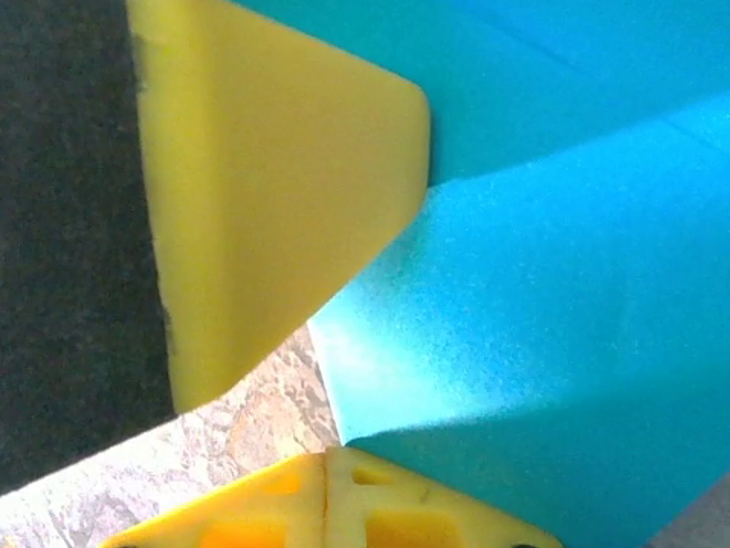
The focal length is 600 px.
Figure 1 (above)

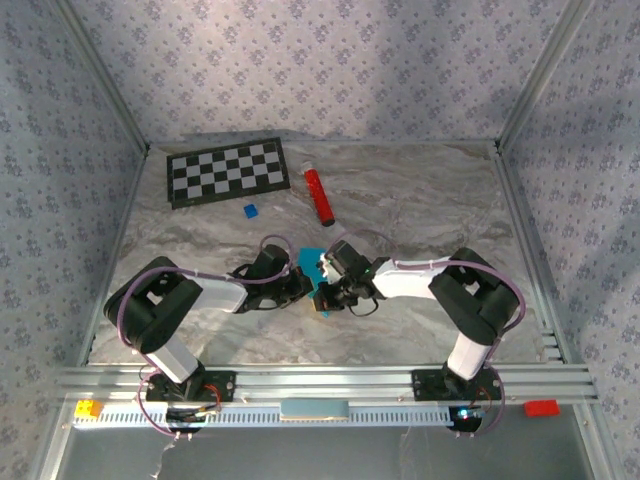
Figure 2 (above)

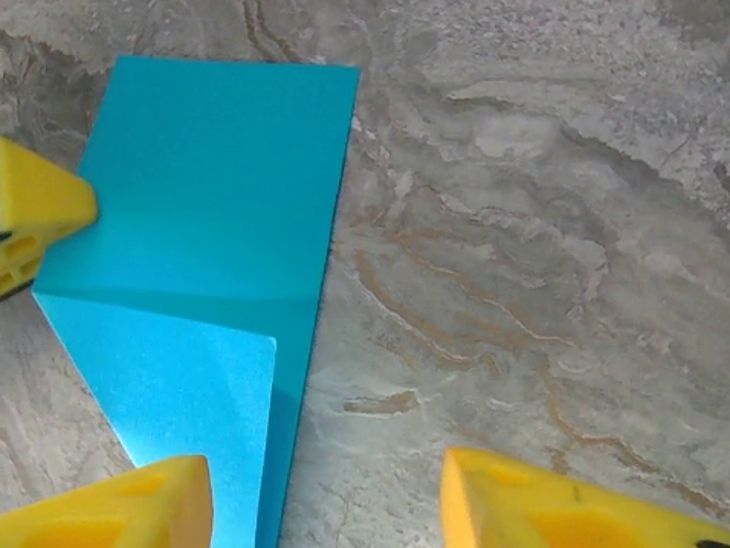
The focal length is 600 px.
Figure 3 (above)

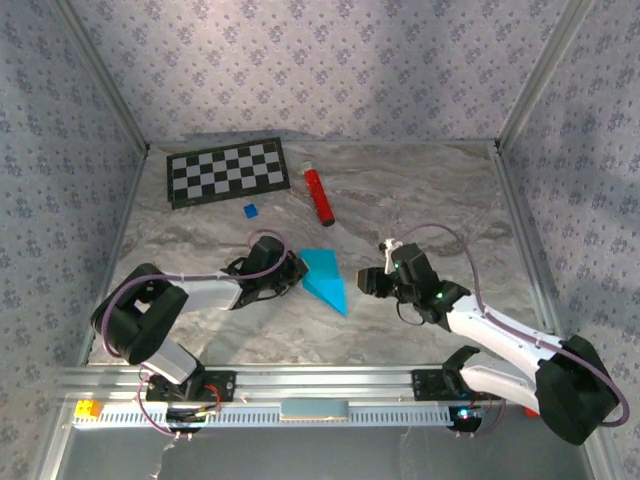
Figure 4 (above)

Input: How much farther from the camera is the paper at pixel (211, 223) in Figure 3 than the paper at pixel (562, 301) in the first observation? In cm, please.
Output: 13.8cm.
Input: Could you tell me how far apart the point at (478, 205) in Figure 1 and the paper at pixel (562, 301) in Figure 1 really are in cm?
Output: 1.4cm.
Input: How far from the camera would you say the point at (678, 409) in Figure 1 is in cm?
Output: 6.4cm.
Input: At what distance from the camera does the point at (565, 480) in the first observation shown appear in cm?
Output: 7.2cm.
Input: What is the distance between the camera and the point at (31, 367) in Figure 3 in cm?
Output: 25.1cm.
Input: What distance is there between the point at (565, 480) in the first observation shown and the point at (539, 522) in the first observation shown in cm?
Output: 0.7cm.
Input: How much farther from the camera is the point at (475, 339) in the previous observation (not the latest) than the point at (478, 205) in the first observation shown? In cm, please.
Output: 10.7cm.
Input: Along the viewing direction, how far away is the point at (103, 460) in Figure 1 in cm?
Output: 13.7cm.
